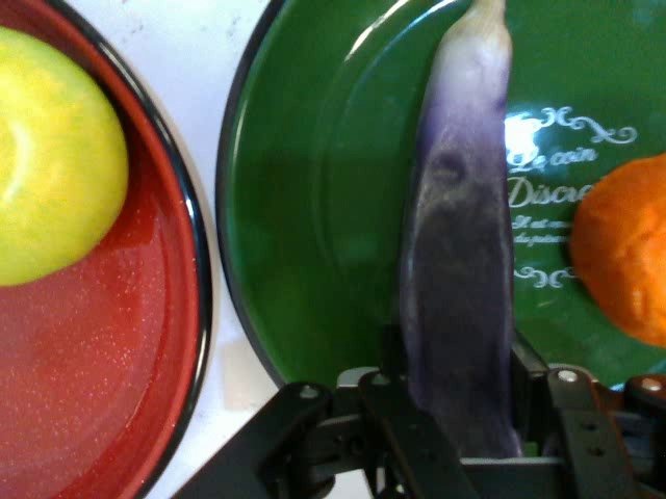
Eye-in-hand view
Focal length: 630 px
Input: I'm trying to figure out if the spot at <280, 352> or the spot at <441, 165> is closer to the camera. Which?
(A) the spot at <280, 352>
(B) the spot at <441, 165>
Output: (B)
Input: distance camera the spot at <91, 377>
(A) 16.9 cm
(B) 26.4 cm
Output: (B)
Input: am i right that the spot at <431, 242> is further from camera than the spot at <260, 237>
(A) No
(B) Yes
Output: (A)
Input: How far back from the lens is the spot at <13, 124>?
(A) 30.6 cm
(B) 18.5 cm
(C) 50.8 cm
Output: (B)
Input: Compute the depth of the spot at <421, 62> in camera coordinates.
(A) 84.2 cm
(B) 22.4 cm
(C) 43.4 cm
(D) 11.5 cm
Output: (B)
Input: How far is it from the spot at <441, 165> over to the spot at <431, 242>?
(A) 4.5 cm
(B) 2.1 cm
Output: (B)
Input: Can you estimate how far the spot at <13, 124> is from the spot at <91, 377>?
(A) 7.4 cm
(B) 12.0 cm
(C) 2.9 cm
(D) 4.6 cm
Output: (B)
